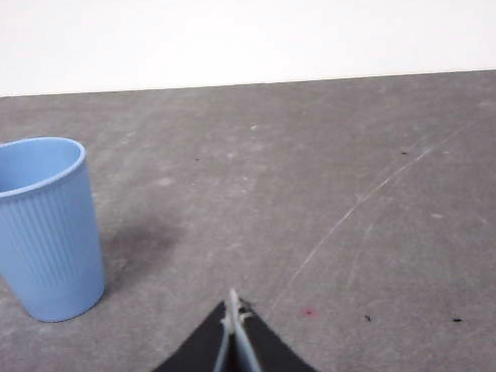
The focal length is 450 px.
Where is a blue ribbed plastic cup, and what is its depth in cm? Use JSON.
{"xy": [21, 194], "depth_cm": 25.2}
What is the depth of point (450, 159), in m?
0.44
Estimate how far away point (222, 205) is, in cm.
41.9
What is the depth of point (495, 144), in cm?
45.7
